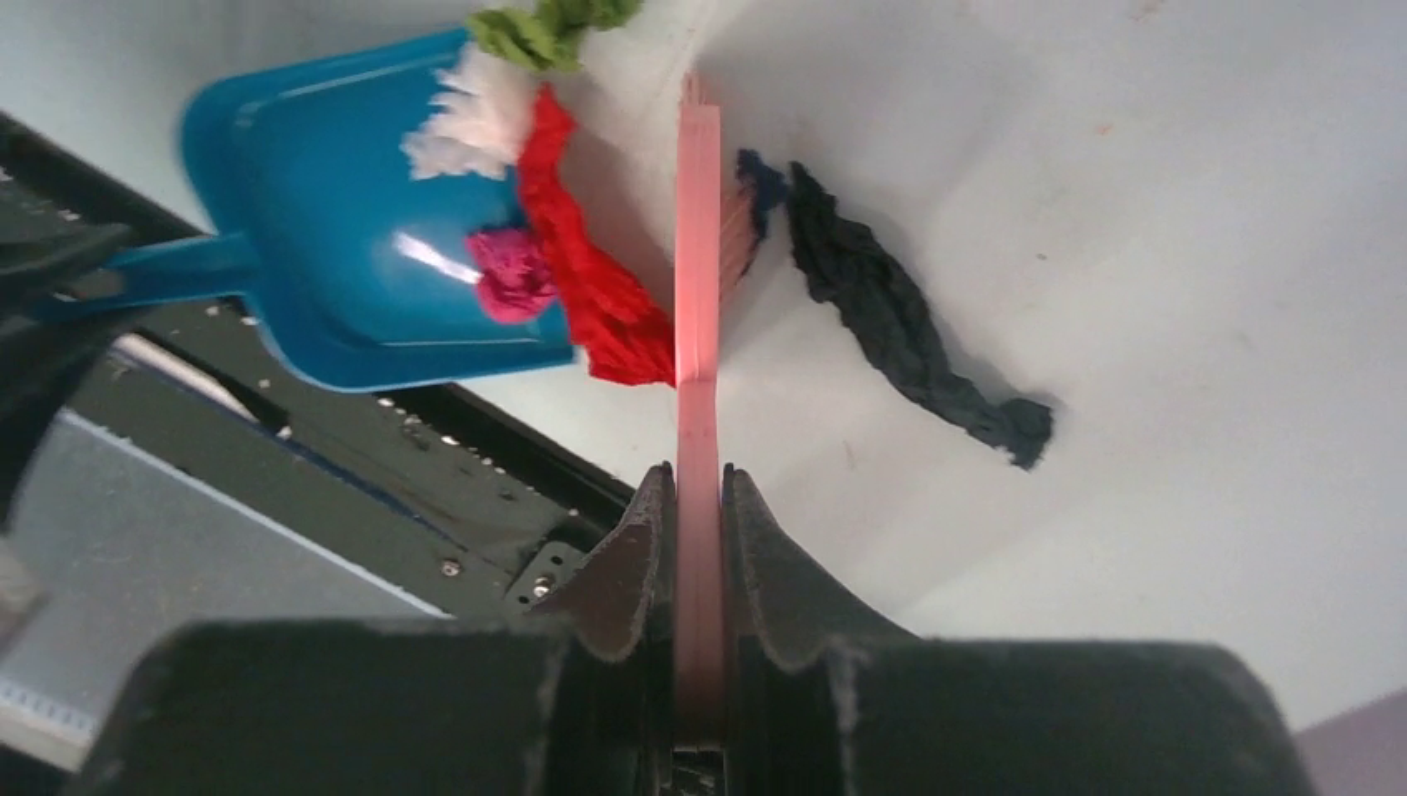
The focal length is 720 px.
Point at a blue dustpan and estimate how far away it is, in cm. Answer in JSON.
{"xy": [339, 256], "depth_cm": 28.1}
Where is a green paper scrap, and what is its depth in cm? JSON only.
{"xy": [535, 37], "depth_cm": 20.4}
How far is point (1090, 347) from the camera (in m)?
0.264
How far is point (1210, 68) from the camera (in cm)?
21.1
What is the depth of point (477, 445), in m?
0.339
